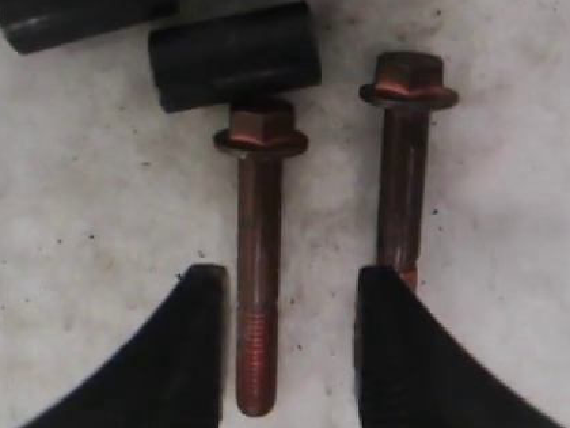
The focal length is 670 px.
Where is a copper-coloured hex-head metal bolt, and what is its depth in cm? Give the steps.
Location: (409, 91)
Opposite edges: (377, 237), (419, 53)
Apparent span = √((419 - 377)² + (237 - 53)²) = 189 px
Actual span ≈ 4.2 cm
Distance = focal length × actual span / apparent span = 670 × 4.2 / 189 = 14.9 cm
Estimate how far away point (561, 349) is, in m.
0.16
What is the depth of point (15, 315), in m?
0.16
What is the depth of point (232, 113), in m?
0.14
